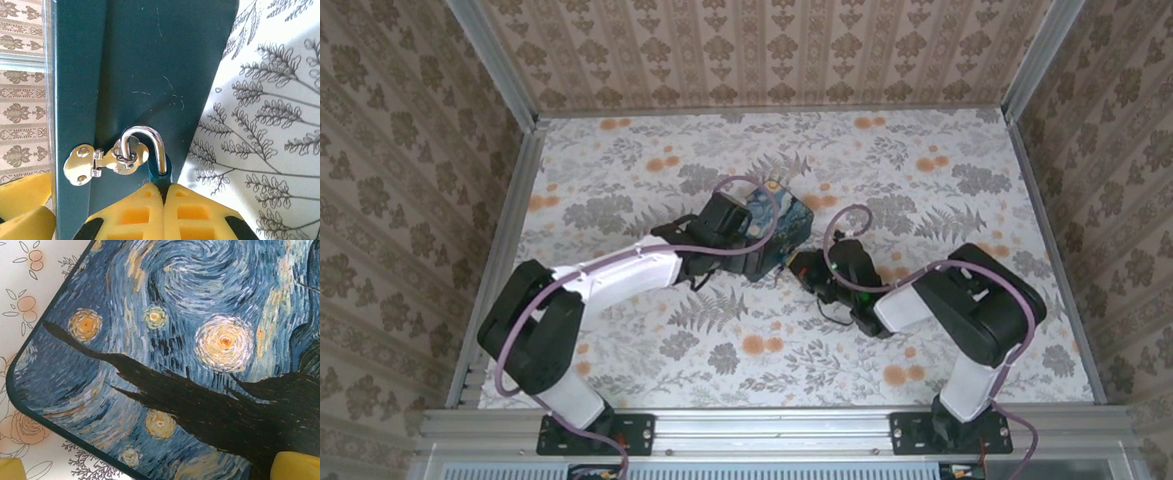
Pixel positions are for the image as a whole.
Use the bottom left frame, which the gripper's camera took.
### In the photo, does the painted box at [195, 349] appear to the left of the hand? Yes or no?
No.

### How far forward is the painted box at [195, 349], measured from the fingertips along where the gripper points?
2.2 centimeters.

